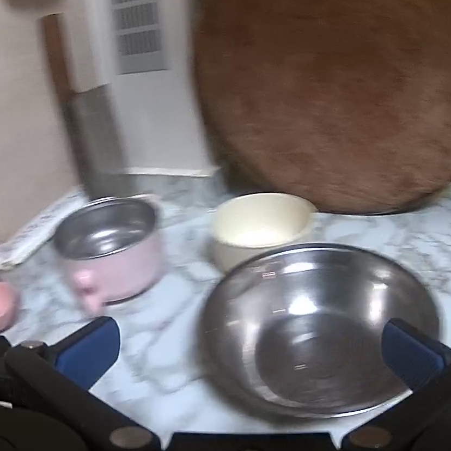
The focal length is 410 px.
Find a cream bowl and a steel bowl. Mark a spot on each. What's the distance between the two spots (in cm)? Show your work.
Cream bowl: pixel (258, 229), depth: about 48.4 cm
Steel bowl: pixel (318, 329), depth: about 35.7 cm
Gap across the image: about 10.5 cm
Depth gap = 48.4 - 35.7 = 12.7 cm
Total distance = sqrt(gap across the image^2 + depth gap^2) = sqrt(10.5^2 + 12.7^2) = 16.5 cm
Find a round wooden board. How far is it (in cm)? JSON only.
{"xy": [348, 65], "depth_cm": 42.5}
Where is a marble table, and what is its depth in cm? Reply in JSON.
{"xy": [163, 346], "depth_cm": 35.6}
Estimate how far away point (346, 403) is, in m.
0.280
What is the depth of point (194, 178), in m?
0.552
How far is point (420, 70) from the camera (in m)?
0.407
